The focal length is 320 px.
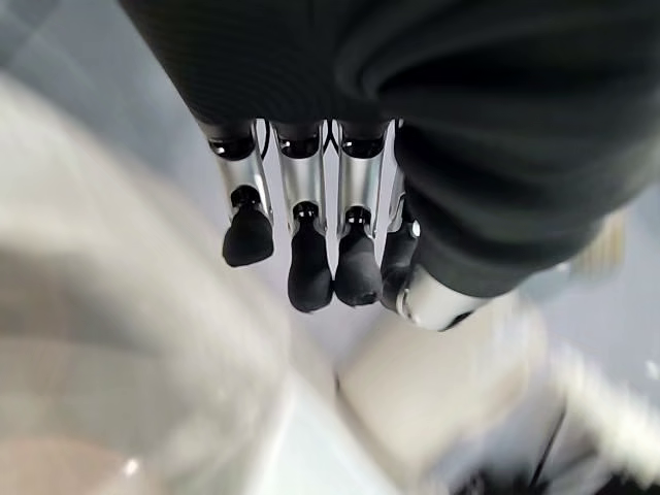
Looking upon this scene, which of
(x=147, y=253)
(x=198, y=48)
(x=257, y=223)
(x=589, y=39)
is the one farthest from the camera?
(x=147, y=253)

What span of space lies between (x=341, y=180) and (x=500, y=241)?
0.078m

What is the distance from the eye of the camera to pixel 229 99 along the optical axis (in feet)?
0.240

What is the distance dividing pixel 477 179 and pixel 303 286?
8.3 cm

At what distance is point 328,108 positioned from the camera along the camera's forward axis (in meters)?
0.071

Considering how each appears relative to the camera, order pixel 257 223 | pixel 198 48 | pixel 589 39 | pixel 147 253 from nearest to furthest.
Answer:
pixel 589 39, pixel 198 48, pixel 257 223, pixel 147 253

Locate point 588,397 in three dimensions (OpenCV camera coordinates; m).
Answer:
(0.214, 0.109, 0.269)

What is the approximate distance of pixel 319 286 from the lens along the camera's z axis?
0.128m

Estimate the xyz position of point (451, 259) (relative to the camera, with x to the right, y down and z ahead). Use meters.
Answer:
(0.028, -0.002, 0.077)

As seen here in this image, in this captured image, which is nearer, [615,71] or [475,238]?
[615,71]

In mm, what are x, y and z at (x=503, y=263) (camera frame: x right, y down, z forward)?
(37, -1, 71)

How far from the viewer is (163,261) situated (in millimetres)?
180

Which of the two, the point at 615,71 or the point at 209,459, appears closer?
the point at 615,71

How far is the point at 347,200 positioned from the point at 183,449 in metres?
0.137

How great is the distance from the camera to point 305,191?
0.137 metres

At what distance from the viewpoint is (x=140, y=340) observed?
0.158 metres

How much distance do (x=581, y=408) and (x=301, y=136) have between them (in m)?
0.314

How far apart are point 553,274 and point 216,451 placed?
290 mm

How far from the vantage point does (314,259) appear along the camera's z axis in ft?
0.434

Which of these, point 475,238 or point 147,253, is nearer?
point 475,238

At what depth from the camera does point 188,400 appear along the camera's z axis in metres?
0.157

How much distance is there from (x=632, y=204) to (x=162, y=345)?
1.268 ft

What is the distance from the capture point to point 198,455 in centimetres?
15.0
